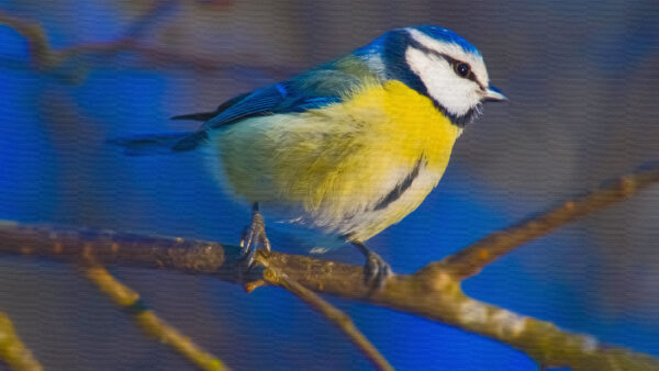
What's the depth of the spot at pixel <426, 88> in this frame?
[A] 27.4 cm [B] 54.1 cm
[A]
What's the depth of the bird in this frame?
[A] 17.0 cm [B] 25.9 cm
[B]
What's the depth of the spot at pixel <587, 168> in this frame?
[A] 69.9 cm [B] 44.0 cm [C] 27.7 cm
[C]
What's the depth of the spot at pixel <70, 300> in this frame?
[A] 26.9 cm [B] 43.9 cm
[A]
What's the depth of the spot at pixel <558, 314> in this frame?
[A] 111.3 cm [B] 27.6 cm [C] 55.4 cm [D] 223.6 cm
[B]
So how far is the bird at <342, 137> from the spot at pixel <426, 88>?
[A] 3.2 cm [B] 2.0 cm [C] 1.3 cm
[A]
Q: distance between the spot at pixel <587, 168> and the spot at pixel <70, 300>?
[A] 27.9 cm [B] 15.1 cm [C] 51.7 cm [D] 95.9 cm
[B]
